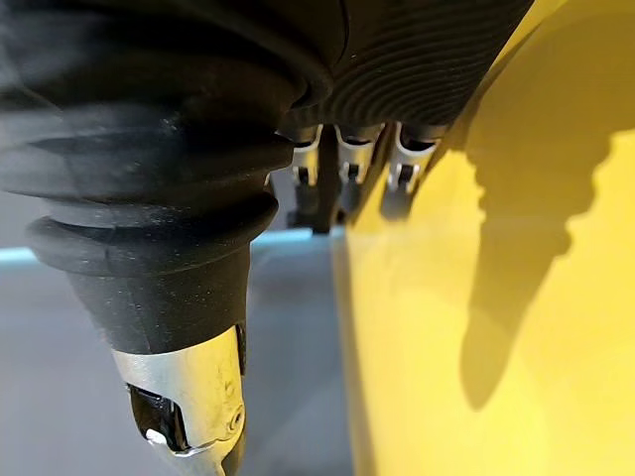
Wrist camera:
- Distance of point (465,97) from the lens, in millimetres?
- About 89mm
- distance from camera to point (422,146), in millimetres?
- About 122mm
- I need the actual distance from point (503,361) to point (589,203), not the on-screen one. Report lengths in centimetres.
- About 6.6cm
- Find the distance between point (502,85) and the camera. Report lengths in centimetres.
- About 10.7cm
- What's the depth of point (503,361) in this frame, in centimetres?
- About 11.4cm
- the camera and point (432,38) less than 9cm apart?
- Yes
